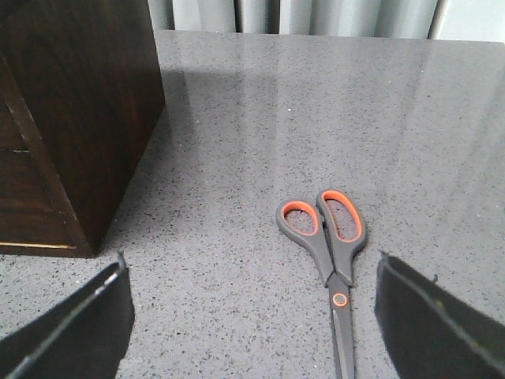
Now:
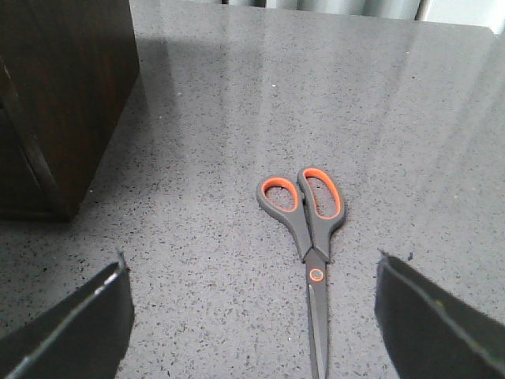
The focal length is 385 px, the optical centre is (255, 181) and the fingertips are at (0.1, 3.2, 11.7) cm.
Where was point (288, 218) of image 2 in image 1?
[308, 241]
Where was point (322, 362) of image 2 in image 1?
out of view
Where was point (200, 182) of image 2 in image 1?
[220, 208]
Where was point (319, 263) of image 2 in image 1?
[342, 287]
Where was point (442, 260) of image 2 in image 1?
[468, 282]
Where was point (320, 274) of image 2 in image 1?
[343, 298]
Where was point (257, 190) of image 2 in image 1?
[277, 214]
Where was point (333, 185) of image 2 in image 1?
[352, 207]
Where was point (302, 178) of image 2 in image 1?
[321, 201]
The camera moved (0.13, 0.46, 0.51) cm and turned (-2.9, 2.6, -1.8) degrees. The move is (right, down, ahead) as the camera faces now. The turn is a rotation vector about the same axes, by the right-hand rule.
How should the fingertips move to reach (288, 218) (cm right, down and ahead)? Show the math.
Same point in image 1: (308, 241)
Lens distortion: small
Corrected for the turn = (308, 241) rotated by (2.9, -2.6, 1.8) degrees = (288, 222)
Parallax in y = 222 - 218 = 4 px, too small to triangulate
Depth by eye ≈ 32.7 cm
Right of the camera = (x - centre x) × depth / focal length = (288 - 255) × 32.7 / 385 = 2.8 cm
Down from the camera = (y - centre y) × depth / focal length = (218 - 181) × 32.7 / 385 = 3.1 cm
From the fingertips = (right, down, depth) - fingertips = (2.8, 3.1, 32.7) - (0.1, 3.2, 11.7) = (2.7, -0.1, 21.0) cm
If I closed now, would that point be between the fingertips? no
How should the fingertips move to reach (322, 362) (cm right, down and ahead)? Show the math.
Same point in image 1: out of view, so can't triangulate
Depth by eye ≈ 25.1 cm
Right of the camera = (x - centre x) × depth / focal length = (322 - 255) × 25.1 / 385 = 4.4 cm
Down from the camera = (y - centre y) × depth / focal length = (362 - 181) × 25.1 / 385 = 11.8 cm
From the fingertips = (right, down, depth) - fingertips = (4.4, 11.8, 25.1) - (0.1, 3.2, 11.7) = (4.3, 8.6, 13.4) cm
If I closed now, would that point be between the fingertips? no
